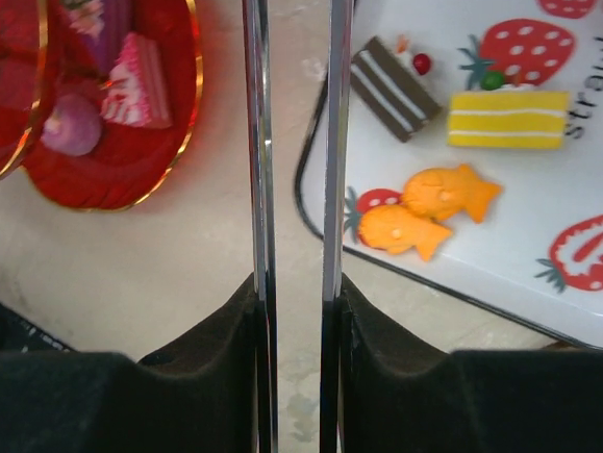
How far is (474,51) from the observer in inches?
10.49

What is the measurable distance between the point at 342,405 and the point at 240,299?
3.8 cm

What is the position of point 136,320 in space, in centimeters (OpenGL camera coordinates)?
(-16.7, -9.5, -41.0)

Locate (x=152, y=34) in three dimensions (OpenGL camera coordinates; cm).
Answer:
(-12.6, 16.2, -34.6)

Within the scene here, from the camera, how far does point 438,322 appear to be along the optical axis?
0.306 m

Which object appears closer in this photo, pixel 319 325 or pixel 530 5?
pixel 530 5

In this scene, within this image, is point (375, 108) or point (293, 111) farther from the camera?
point (293, 111)

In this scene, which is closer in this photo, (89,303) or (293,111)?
(293,111)

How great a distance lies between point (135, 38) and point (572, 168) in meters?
0.329

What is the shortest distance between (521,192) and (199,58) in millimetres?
242

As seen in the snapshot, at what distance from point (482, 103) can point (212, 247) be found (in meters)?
0.240

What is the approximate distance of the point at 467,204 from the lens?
0.270m

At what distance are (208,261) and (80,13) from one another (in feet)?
0.734

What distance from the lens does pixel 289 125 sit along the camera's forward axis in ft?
1.054

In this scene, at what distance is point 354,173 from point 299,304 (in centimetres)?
11.9

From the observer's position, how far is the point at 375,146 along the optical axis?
0.297 metres

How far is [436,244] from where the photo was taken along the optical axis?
285mm

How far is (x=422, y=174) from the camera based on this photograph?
0.272 m

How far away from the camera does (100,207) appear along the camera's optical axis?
35.4 cm

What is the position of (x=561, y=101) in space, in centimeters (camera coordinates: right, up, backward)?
(14.9, 7.1, -23.3)

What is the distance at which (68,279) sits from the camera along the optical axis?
0.433 meters

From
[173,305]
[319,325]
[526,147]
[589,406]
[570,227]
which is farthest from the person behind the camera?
[173,305]

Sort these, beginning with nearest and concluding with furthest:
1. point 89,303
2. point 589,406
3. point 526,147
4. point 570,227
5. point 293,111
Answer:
point 589,406 < point 526,147 < point 570,227 < point 293,111 < point 89,303
